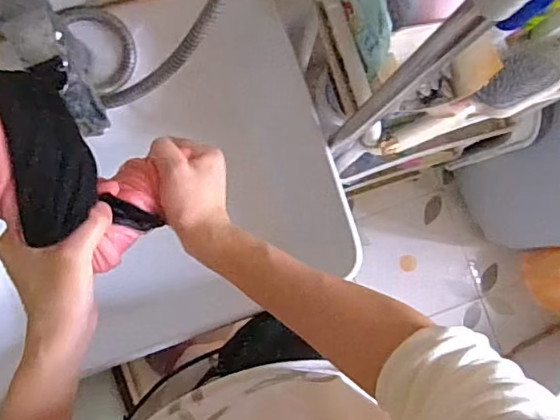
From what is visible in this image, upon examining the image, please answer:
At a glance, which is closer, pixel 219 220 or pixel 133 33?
pixel 219 220

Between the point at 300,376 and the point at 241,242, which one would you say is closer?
the point at 241,242

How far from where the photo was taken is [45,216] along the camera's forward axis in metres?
0.332

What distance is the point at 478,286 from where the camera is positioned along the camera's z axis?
4.026ft

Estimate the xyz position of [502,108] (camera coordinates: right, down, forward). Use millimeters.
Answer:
(232, -104, 557)

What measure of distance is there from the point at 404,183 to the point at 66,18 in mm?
842

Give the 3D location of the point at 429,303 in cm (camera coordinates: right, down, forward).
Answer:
(34.6, 21.6, 121.3)

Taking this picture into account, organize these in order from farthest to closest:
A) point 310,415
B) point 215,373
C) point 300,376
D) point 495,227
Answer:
point 495,227, point 215,373, point 300,376, point 310,415

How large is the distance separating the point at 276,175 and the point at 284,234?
0.222 ft

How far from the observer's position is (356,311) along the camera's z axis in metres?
0.354

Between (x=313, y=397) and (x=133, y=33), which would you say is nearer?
(x=313, y=397)

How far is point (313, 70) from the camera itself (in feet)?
2.436

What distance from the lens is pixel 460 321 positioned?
119.9cm

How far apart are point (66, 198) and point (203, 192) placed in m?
0.104

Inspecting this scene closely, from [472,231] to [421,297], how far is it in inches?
7.80

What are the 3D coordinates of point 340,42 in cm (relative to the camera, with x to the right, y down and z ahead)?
(6.1, -16.5, 53.9)

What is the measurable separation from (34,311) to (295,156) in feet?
1.089

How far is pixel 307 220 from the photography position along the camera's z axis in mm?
600

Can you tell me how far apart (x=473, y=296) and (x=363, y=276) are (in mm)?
269

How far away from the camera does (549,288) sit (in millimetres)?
1046

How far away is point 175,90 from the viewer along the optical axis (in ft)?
2.086

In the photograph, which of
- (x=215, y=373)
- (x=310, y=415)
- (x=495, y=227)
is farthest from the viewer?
(x=495, y=227)

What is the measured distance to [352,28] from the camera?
0.524 metres
